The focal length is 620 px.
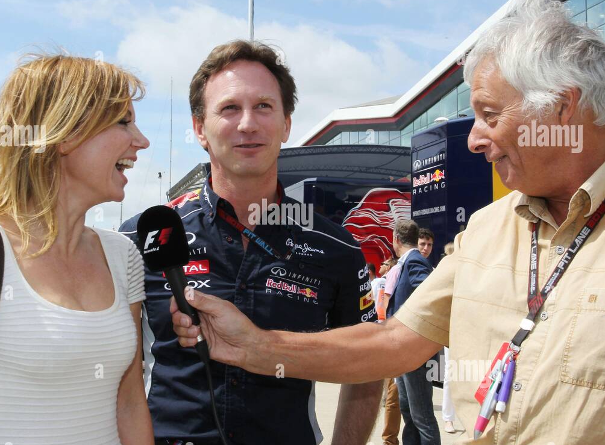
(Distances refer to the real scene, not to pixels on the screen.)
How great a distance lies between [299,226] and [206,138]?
497mm

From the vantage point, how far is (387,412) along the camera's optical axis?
20.4 ft

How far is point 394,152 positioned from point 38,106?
16723mm

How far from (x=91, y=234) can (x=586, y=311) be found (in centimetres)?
146

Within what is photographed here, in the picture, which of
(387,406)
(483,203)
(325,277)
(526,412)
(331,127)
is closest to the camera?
(526,412)

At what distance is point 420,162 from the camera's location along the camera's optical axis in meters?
9.82

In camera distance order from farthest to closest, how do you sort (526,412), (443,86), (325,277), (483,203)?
(443,86)
(483,203)
(325,277)
(526,412)

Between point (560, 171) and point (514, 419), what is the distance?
69cm

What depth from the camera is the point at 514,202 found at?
192 cm

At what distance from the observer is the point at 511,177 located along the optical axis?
1.85 meters

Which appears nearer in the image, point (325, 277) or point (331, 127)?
point (325, 277)

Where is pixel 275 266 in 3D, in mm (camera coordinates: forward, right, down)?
(2248, -99, 159)

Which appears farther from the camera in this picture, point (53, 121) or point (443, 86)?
point (443, 86)

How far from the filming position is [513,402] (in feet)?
5.23

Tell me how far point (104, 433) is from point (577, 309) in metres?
1.31

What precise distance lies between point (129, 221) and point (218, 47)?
768 mm

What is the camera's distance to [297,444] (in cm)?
211

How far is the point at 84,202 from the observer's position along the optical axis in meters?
1.92

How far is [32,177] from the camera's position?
1.80m

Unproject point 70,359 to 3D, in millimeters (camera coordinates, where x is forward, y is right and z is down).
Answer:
(1596, -606, 358)

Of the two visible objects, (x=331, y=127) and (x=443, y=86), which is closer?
(x=443, y=86)

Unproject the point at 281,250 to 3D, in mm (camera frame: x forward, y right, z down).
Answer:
(2303, -77, 103)

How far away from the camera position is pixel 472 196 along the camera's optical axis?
8888mm
